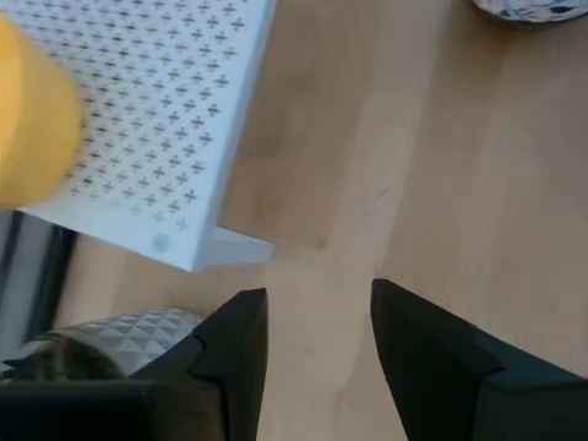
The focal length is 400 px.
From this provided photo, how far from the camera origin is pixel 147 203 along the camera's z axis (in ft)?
0.717

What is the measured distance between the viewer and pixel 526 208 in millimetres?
289

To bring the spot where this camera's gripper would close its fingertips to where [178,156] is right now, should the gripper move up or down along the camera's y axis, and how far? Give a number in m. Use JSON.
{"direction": "up", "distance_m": 0.055}

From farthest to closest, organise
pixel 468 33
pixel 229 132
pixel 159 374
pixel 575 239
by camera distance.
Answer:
pixel 468 33 > pixel 575 239 > pixel 229 132 > pixel 159 374

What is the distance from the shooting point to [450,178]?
12.00 inches

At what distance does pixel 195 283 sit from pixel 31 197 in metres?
0.162

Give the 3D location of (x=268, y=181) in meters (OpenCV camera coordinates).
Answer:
(-0.022, -0.033, 0.345)

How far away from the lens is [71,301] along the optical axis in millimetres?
394

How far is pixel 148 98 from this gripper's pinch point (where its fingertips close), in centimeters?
17.3

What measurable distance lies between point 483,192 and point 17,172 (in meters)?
0.299

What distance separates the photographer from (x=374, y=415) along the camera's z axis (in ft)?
1.001

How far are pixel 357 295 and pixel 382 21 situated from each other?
22.5 centimetres

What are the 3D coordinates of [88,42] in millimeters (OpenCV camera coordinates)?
(-128, -111, 242)

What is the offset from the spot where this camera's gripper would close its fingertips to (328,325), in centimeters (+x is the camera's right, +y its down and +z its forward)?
(2.2, 6.4, 21.1)

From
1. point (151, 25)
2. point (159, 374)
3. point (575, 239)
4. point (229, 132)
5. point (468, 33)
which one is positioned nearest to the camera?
point (159, 374)

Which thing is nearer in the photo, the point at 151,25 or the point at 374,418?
the point at 151,25

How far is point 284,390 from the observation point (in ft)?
1.069

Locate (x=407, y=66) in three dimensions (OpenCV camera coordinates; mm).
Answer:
(90, -123, 321)

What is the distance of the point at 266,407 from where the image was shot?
1.079ft

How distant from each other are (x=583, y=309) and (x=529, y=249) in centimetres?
5.1

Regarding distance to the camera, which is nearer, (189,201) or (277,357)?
(189,201)

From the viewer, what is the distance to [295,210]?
1.103 ft

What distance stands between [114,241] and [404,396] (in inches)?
7.42

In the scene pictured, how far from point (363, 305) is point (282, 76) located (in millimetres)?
207

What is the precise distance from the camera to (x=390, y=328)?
0.298ft

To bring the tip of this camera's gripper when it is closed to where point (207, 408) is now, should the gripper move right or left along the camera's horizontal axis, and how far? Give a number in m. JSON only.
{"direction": "left", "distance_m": 0.017}

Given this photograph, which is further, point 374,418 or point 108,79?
point 374,418
